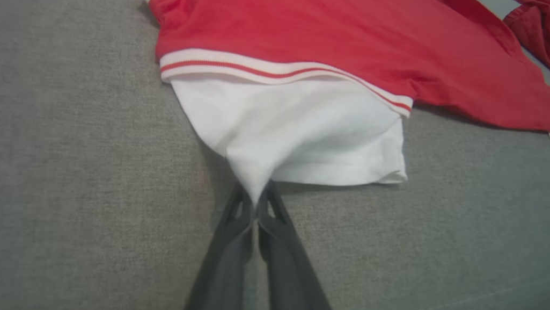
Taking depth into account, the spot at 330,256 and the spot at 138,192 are 4 inches apart.
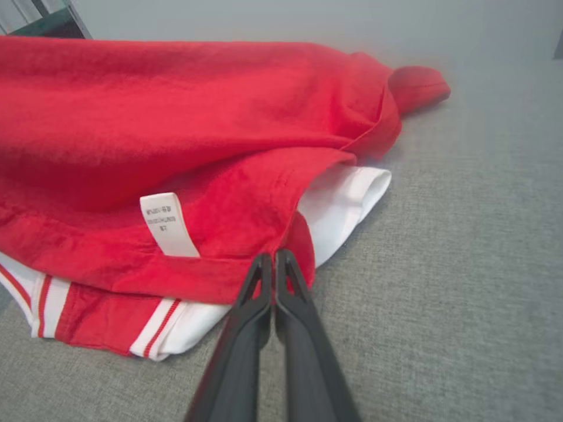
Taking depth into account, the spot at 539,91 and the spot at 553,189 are 4 inches apart.
